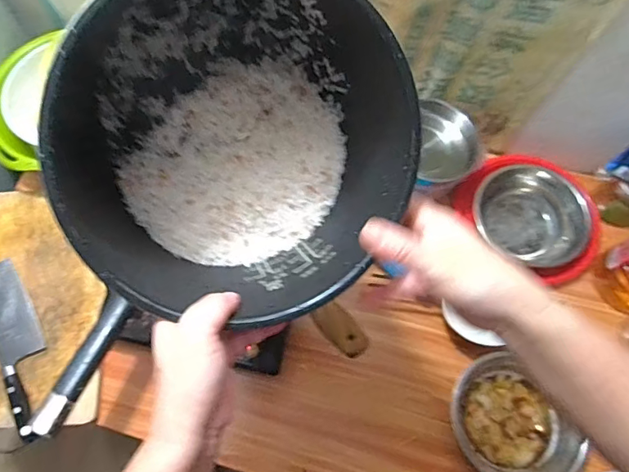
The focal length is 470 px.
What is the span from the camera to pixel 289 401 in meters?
0.68

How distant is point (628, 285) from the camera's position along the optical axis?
72.1cm

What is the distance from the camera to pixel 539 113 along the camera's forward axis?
2.394 ft

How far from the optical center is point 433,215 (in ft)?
1.11

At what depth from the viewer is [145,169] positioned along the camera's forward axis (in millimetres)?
389

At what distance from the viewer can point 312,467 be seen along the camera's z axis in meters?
0.66

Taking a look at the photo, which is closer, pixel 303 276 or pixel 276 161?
pixel 303 276

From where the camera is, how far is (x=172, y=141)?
389 millimetres

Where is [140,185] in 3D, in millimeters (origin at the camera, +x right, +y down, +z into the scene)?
(-150, -43, 387)

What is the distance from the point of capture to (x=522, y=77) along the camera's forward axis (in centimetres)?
69.1

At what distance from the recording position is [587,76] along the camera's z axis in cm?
65.3

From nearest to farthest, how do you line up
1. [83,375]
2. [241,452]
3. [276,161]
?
1. [276,161]
2. [83,375]
3. [241,452]

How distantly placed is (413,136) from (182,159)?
194 mm

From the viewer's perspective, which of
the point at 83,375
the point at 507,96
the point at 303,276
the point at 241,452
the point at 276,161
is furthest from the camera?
the point at 507,96

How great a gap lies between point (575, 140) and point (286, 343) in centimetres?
52.3

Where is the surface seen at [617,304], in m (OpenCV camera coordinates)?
(0.446, 0.103, 0.745)

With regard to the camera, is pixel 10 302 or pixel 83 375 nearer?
pixel 83 375

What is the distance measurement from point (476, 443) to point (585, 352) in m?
0.42

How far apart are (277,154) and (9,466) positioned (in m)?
1.42

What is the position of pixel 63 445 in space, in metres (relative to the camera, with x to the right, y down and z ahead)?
(-0.758, 0.630, 1.336)

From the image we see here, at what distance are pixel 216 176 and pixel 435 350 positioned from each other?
17.94 inches

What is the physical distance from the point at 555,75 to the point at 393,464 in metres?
0.57

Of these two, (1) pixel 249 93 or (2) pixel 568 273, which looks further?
(2) pixel 568 273
